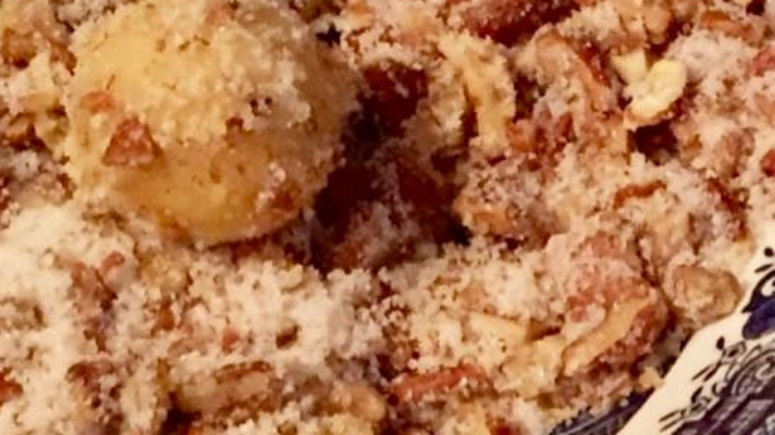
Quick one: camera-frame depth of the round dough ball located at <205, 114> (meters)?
0.285 m
